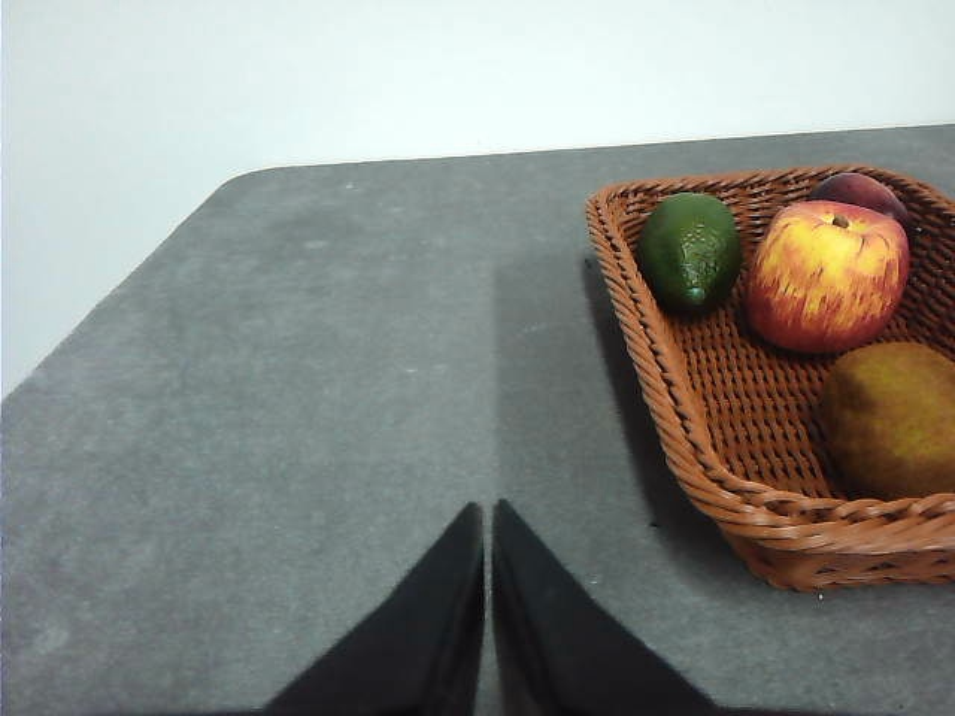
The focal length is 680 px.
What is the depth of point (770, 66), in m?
0.661
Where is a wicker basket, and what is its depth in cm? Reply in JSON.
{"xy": [731, 399], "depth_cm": 31.8}
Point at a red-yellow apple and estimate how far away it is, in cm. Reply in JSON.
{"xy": [830, 264], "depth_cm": 30.3}
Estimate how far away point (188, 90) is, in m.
0.659
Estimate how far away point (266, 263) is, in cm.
50.5
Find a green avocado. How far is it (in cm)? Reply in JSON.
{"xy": [688, 246], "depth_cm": 35.7}
